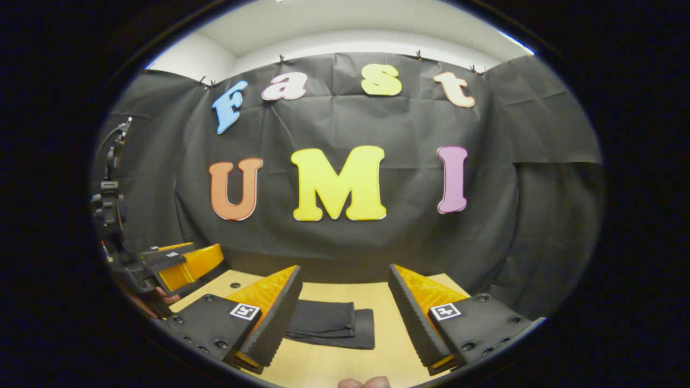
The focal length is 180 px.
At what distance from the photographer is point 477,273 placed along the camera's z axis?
595mm

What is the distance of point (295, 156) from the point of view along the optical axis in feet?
1.93

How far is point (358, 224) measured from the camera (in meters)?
0.59

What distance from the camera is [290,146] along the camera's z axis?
594 millimetres

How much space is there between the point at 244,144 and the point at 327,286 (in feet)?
2.40

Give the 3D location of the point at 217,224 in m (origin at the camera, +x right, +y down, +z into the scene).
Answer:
(-0.608, 0.143, 0.644)

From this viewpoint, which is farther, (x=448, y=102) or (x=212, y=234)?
(x=212, y=234)

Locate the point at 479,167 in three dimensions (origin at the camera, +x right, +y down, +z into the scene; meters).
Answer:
(0.537, -0.142, 0.532)

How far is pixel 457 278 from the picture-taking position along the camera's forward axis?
60.4 cm

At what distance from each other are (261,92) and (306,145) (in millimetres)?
414

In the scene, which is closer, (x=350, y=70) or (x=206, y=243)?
(x=350, y=70)

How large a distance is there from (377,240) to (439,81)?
0.84 meters

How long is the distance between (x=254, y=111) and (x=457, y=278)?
1.27m

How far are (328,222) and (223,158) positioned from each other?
574 millimetres

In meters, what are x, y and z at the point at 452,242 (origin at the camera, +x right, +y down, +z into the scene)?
(0.427, 0.202, 0.577)

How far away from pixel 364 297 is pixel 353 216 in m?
0.32

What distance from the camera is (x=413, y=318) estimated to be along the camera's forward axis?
69mm

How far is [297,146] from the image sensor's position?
594 mm

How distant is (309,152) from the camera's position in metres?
0.58

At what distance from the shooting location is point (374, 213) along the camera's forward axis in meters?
0.58
